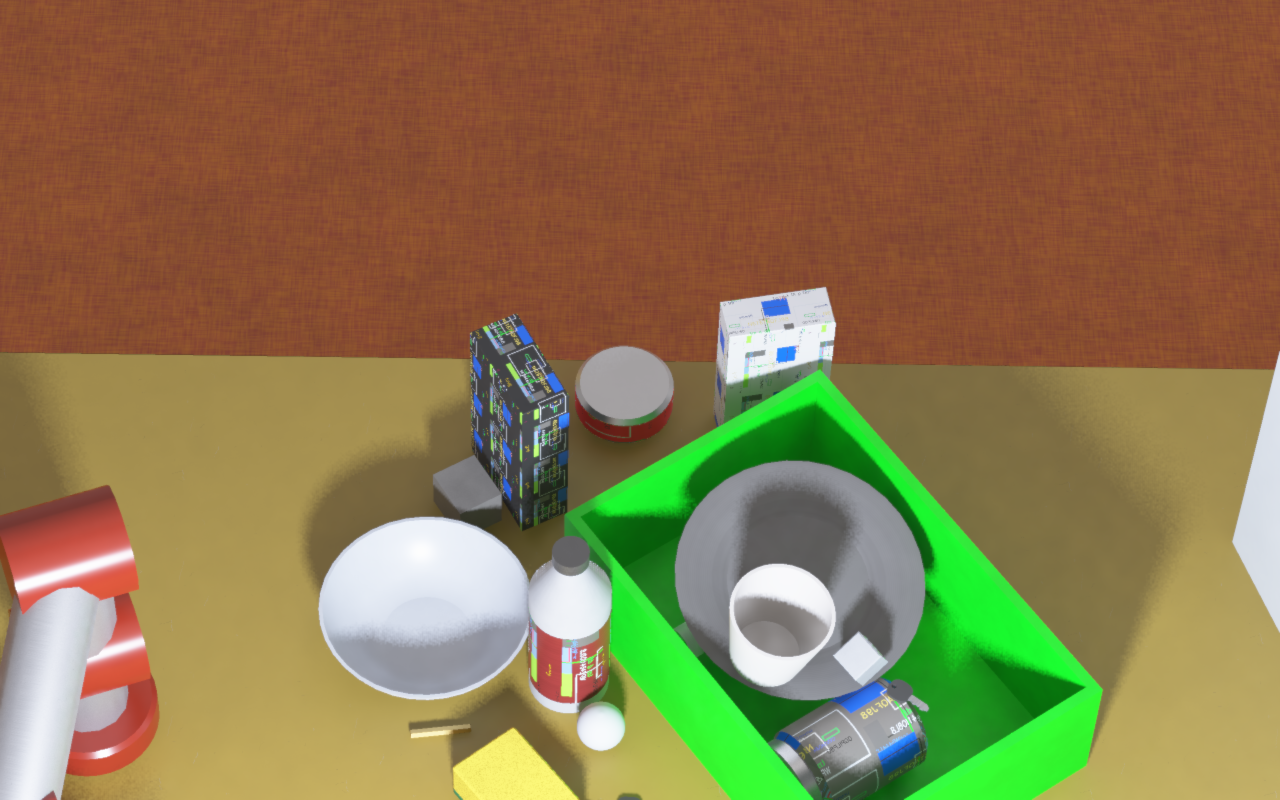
Q: Farther one, pixel x=553, y=125 or pixel x=1207, y=592?
A: Pixel x=553, y=125 is the more distant one.
Q: Quick one: depth of the plate near x=815, y=540?
A: Approximately 3.51 meters.
Q: What is the depth value of pixel x=648, y=787?
A: The depth is 3.49 meters.
Q: The ball near x=600, y=726 is how far from the jar near x=853, y=744?
A: Roughly 0.21 meters in a straight line.
Q: What distance is the jar near x=853, y=744 from the camera at?
A: 3.42 meters or so.
Q: Give the 3D distance separating pixel x=536, y=362 and the plate near x=815, y=540.
A: roughly 0.27 meters
